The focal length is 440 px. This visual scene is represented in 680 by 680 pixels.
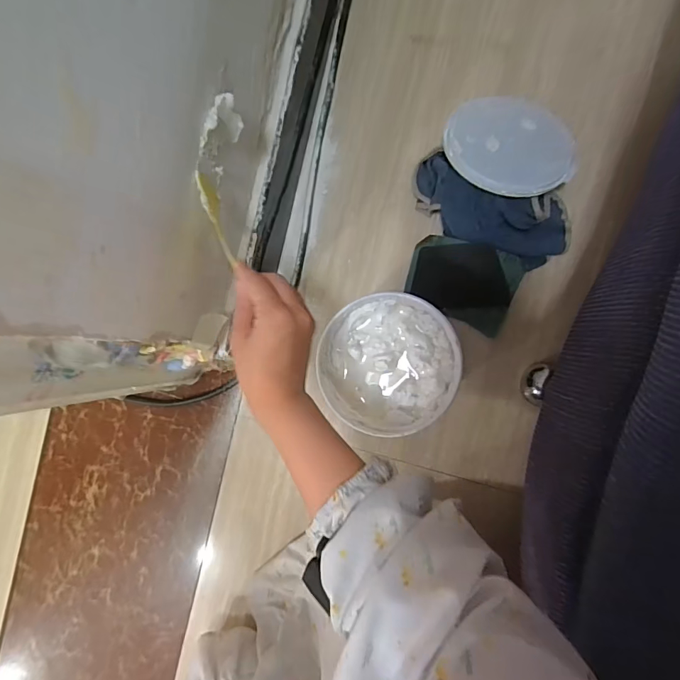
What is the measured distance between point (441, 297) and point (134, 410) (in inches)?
18.60

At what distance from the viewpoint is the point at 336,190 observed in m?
0.603

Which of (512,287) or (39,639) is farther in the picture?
(39,639)

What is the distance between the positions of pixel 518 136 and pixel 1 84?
50.5cm

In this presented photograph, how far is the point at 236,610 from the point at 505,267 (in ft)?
1.930

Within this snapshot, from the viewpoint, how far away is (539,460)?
0.409 meters

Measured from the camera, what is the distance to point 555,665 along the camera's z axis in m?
0.231

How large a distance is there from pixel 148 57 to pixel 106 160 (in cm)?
8.2

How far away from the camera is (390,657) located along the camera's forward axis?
27.1 cm

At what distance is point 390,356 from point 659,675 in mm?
344

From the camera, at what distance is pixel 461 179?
0.519 meters

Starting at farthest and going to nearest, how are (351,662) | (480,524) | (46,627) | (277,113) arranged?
1. (46,627)
2. (480,524)
3. (277,113)
4. (351,662)

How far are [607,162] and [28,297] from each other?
0.621 m

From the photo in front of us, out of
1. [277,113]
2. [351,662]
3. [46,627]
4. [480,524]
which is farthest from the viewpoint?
[46,627]

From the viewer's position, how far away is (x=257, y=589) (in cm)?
60.3

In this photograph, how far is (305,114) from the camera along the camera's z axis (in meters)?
0.605

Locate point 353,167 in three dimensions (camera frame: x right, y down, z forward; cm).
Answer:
(1.9, -23.7, 60.0)

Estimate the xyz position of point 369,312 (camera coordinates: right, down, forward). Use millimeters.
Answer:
(35, -32, 517)

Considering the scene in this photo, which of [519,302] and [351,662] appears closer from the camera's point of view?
[351,662]

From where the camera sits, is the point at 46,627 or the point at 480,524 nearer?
the point at 480,524

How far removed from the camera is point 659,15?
53.1cm

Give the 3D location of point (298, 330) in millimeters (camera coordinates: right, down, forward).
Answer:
(-33, -8, 350)

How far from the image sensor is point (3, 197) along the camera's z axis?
9.10 inches
